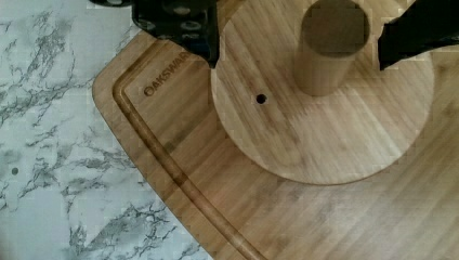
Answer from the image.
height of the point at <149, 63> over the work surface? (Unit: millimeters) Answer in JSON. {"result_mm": 20}
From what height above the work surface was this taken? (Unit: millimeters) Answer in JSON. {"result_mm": 256}
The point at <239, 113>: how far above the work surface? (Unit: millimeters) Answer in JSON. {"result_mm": 41}
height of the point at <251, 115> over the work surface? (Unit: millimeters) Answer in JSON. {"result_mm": 41}
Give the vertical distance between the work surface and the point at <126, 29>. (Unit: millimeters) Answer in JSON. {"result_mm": 0}
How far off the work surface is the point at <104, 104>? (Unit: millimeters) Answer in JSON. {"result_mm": 19}
